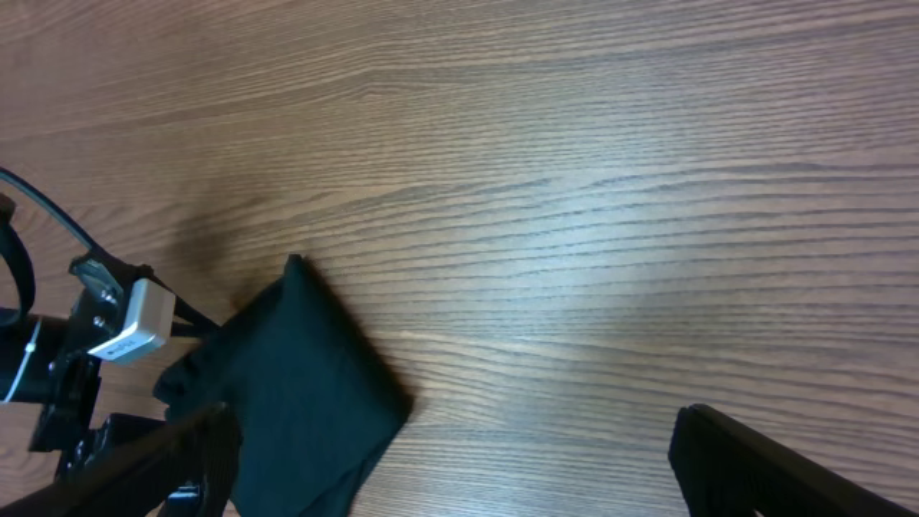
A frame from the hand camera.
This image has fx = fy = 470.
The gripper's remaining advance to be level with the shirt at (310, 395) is 22.9 cm.
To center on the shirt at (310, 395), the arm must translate left.
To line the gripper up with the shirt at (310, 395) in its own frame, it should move 12.1 cm left and 19.3 cm down.
